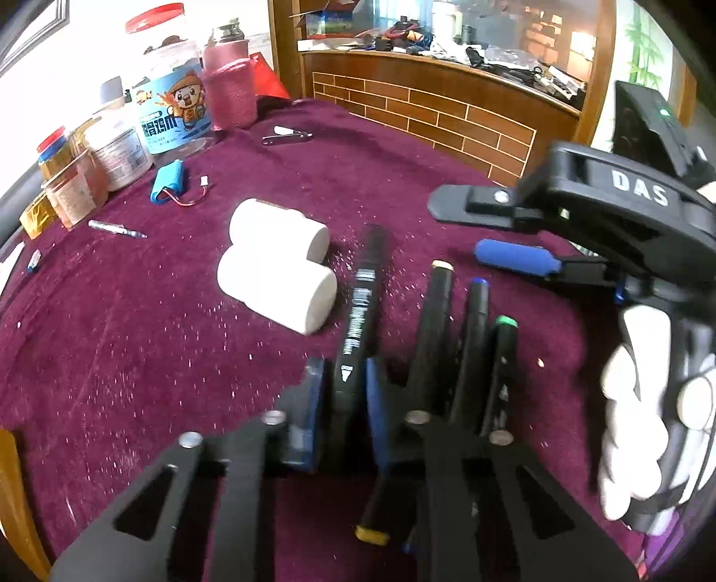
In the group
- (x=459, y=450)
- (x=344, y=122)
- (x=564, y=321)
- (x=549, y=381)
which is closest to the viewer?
(x=459, y=450)

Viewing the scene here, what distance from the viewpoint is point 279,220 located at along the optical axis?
0.486ft

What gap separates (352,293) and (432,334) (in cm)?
4.6

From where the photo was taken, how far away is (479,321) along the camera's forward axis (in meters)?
0.128

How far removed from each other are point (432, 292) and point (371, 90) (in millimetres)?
953

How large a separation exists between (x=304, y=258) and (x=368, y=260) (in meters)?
0.039

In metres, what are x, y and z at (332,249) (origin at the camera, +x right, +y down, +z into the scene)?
(-0.008, -0.030, 0.179)

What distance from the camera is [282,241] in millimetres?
142

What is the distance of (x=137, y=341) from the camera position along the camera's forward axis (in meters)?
0.136

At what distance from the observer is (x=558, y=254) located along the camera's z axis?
0.169 m

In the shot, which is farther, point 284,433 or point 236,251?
point 236,251

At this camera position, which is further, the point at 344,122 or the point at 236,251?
the point at 344,122

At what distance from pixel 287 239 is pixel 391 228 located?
0.082 metres

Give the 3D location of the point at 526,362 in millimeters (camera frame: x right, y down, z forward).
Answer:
(103, 38, 128)

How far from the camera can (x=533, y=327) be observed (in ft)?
0.460

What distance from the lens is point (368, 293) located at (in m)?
0.144

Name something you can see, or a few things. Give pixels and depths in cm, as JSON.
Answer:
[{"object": "black marker", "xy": [360, 305], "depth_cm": 14.0}, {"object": "maroon tablecloth", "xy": [134, 340], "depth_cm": 13.6}, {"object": "small pen", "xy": [117, 228], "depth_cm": 20.1}, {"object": "blue battery pack", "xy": [168, 181], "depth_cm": 22.2}, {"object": "wooden counter", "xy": [439, 103], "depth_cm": 64.0}, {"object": "pink-sleeved flask", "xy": [228, 81], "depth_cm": 26.5}]

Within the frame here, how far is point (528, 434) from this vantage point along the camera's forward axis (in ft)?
0.340
